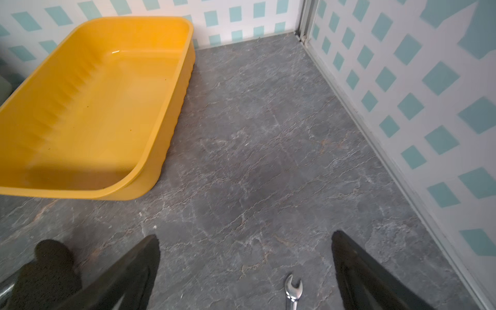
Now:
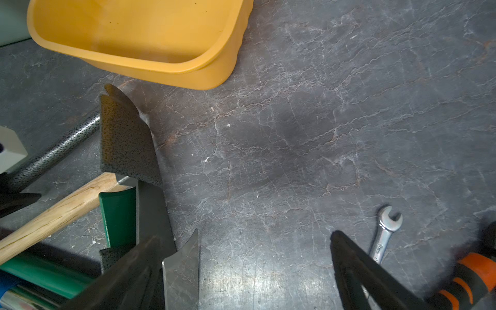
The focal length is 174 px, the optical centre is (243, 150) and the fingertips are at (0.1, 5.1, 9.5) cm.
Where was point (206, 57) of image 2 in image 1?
[129, 177]
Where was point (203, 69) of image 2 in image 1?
[128, 186]
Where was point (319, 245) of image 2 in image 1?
out of view
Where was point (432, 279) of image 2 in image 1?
out of view
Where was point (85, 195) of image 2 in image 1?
out of view
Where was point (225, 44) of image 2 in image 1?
[144, 164]
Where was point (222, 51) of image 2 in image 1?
[142, 170]
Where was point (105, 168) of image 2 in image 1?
out of view
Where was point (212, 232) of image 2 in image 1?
out of view
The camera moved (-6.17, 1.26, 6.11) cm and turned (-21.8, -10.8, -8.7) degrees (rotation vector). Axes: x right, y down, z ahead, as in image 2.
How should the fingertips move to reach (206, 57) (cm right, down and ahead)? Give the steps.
Match in image 1: (129, 177)
Lens distortion: small, but non-square pixels can throw off triangulation
Depth ≈ 15.1 cm
Right of the camera ≈ -3.3 cm
Down from the camera ≈ -7.5 cm
From the fingertips = (right, down, depth) − fingertips = (-3.3, -7.5, 15.1) − (0.1, 5.1, 9.5) = (-3.4, -12.6, 5.6) cm
Between the fingers? no
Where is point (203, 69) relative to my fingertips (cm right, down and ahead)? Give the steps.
Match in image 1: (128, 186)
Lens distortion: small, but non-square pixels can throw off triangulation
Depth ≈ 16.3 cm
Right of the camera ≈ -3.8 cm
Down from the camera ≈ -7.0 cm
From the fingertips = (right, down, depth) − fingertips = (-3.8, -7.0, 16.3) − (0.1, 5.1, 9.5) = (-3.9, -12.1, 6.8) cm
Between the fingers? no
